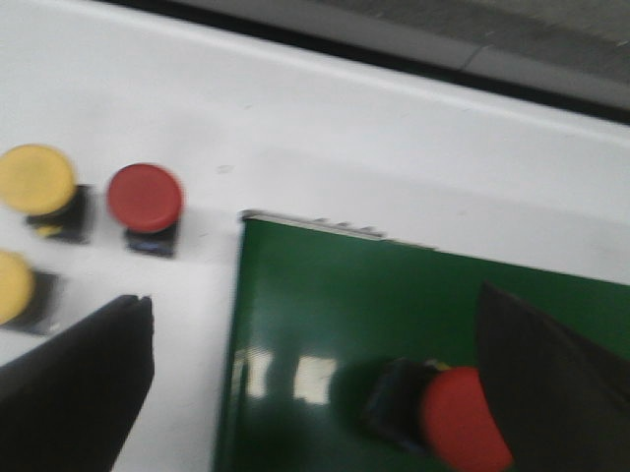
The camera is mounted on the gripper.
Tell me if the red button at 145,196 is further right than the fingers. (yes/no)
no
Tell me if the yellow button at 37,186 is further right than the fingers. (yes/no)
no
Give me the range from the camera to the red button at 145,196. [mm]
250 millimetres
